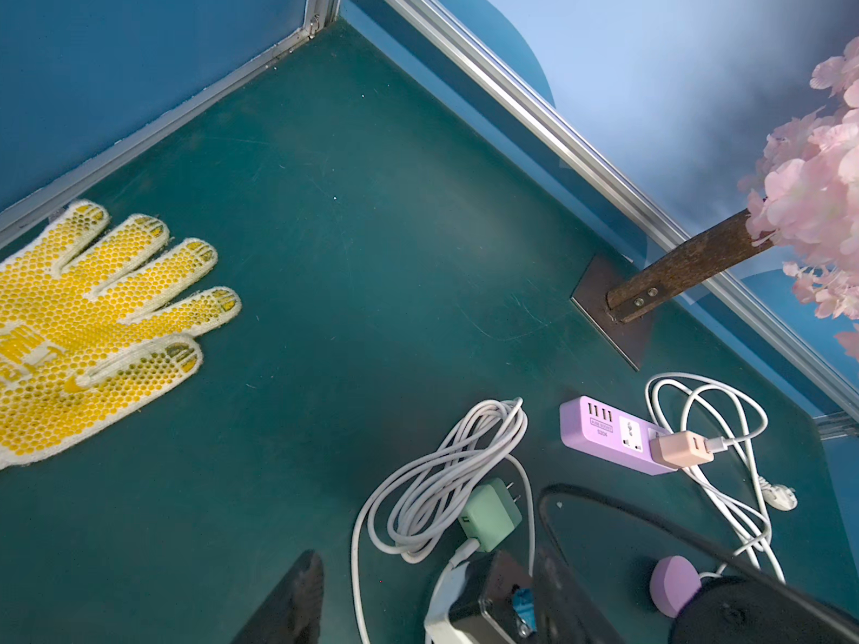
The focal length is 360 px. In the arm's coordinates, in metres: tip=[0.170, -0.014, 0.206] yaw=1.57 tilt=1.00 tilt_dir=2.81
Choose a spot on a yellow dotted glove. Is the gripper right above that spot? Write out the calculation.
Yellow dotted glove: pixel (43, 342)
Where the gripper would land: (299, 544)
Error right in the image: about -0.173 m
Error up in the image: about 0.109 m
Image right, in the arm's axes = (cos(yaw), sin(yaw)) = (cos(1.57), sin(1.57)) = (0.001, 1.000)
Image up, in the arm's axes = (-sin(yaw), cos(yaw)) = (-1.000, 0.001)
Move = error right * image right + error up * image up = -0.173 * (0.001, 1.000) + 0.109 * (-1.000, 0.001) = (-0.109, -0.173) m
Target = tip + move = (0.170, -0.014) + (-0.109, -0.173) = (0.061, -0.187) m
Length of the move = sqrt((-0.109)^2 + (-0.173)^2) = 0.204 m
Lined up (within 0.02 m)? 0.204 >= 0.02, so no
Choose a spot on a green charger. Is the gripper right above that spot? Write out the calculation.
Green charger: pixel (492, 515)
Where the gripper would land: (299, 544)
Error right in the image: about 0.143 m
Error up in the image: about 0.018 m
Image right, in the arm's axes = (cos(yaw), sin(yaw)) = (cos(1.57), sin(1.57)) = (0.001, 1.000)
Image up, in the arm's axes = (-sin(yaw), cos(yaw)) = (-1.000, 0.001)
Move = error right * image right + error up * image up = 0.143 * (0.001, 1.000) + 0.018 * (-1.000, 0.001) = (-0.018, 0.143) m
Target = tip + move = (0.170, -0.014) + (-0.018, 0.143) = (0.152, 0.129) m
Length of the move = sqrt((-0.018)^2 + 0.143^2) = 0.144 m
Lined up (within 0.02 m)? 0.144 >= 0.02, so no
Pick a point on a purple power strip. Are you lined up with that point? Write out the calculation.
Purple power strip: pixel (611, 434)
Where the gripper would land: (299, 544)
Error right in the image: about 0.306 m
Error up in the image: about 0.095 m
Image right, in the arm's axes = (cos(yaw), sin(yaw)) = (cos(1.57), sin(1.57)) = (0.001, 1.000)
Image up, in the arm's axes = (-sin(yaw), cos(yaw)) = (-1.000, 0.001)
Move = error right * image right + error up * image up = 0.306 * (0.001, 1.000) + 0.095 * (-1.000, 0.001) = (-0.095, 0.306) m
Target = tip + move = (0.170, -0.014) + (-0.095, 0.306) = (0.075, 0.292) m
Length of the move = sqrt((-0.095)^2 + 0.306^2) = 0.320 m
Lined up (within 0.02 m)? 0.320 >= 0.02, so no
